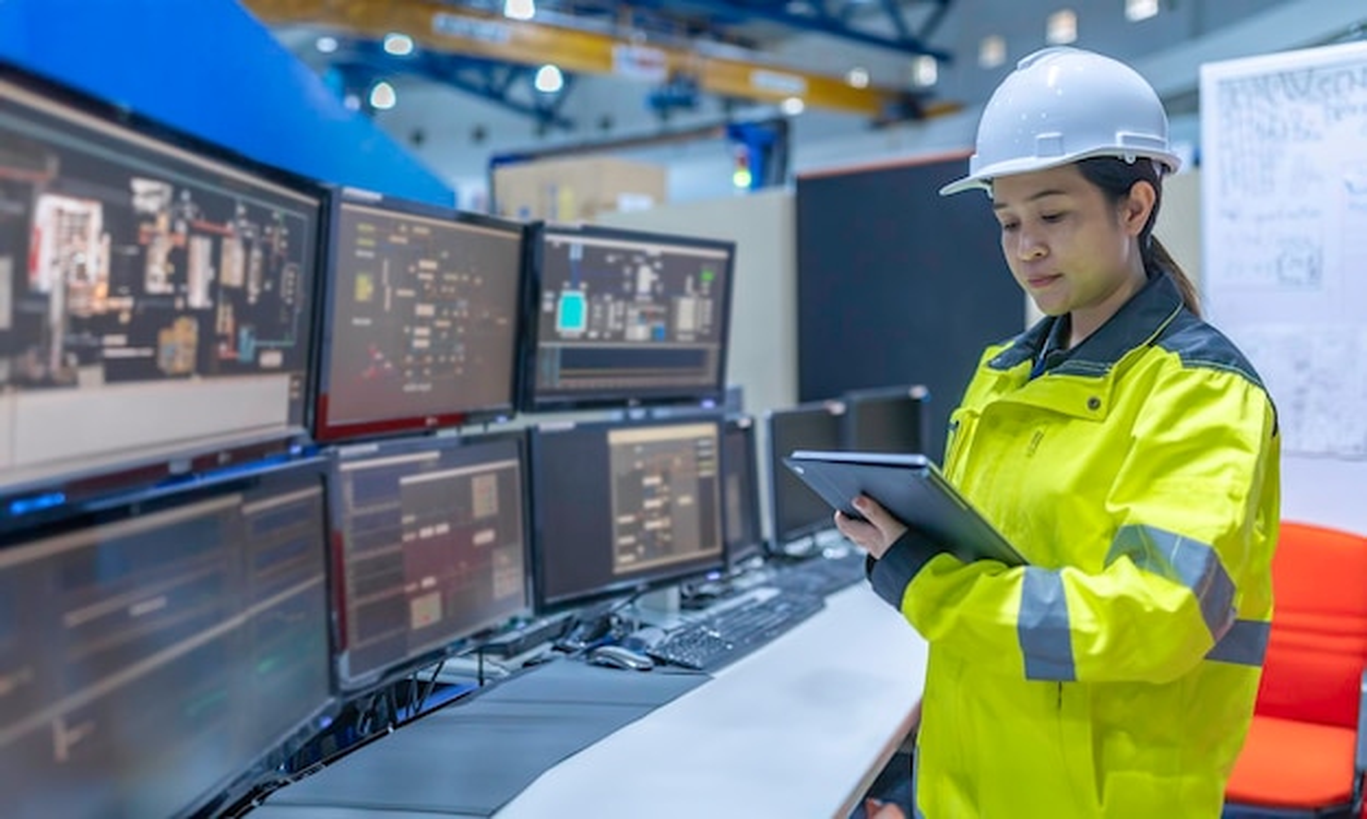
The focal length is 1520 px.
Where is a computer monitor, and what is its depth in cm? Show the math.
Location: (424, 549)
Opposite edges: (361, 689), (472, 437)
Apparent size = √((472 - 361)² + (689 - 437)²) = 275 px
True size ≈ 39.4 cm
Depth = focal length × true size / apparent size = 1520 × 39.4 / 275 = 217.8 cm
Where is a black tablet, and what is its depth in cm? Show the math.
Location: (905, 499)
Opposite edges: (793, 453), (1025, 560)
Apparent size = √((1025 - 793)² + (560 - 453)²) = 255 px
True size ≈ 28.4 cm
Depth = focal length × true size / apparent size = 1520 × 28.4 / 255 = 169.3 cm
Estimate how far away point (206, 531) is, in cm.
170.9
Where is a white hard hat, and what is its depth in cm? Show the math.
Location: (1066, 119)
Opposite edges: (940, 191), (1160, 101)
Apparent size = √((1160 - 940)² + (191 - 101)²) = 238 px
True size ≈ 27.4 cm
Depth = focal length × true size / apparent size = 1520 × 27.4 / 238 = 175.0 cm
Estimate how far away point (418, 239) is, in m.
2.181
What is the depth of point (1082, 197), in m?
1.724
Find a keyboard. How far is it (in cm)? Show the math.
Location: (734, 630)
Opposite edges: (654, 658), (822, 599)
Apparent size = √((822 - 654)² + (658 - 599)²) = 178 px
True size ≈ 29.7 cm
Depth = focal length × true size / apparent size = 1520 × 29.7 / 178 = 253.6 cm
